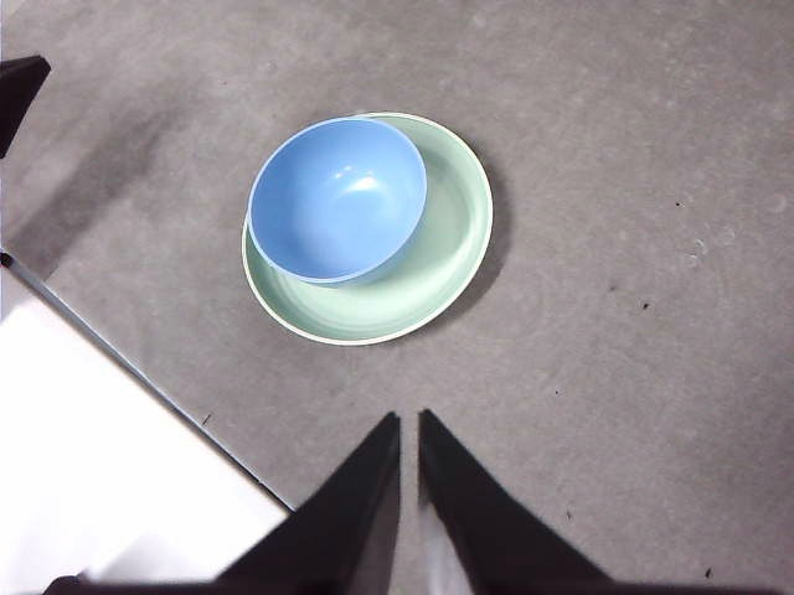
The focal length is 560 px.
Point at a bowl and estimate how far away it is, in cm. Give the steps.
Location: (339, 197)
Endpoints: (298, 279), (377, 120)
Apparent size = sqrt((377 - 298)**2 + (279 - 120)**2) = 178 px
Real size ~ 13.5 cm
Distance from the camera = focal length * real size / apparent size = 560 * 13.5 / 178 = 42.5 cm
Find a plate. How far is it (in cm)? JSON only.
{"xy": [439, 248], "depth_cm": 43.1}
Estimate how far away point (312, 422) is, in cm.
41.1
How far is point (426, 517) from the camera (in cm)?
11.0
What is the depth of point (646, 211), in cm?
41.3
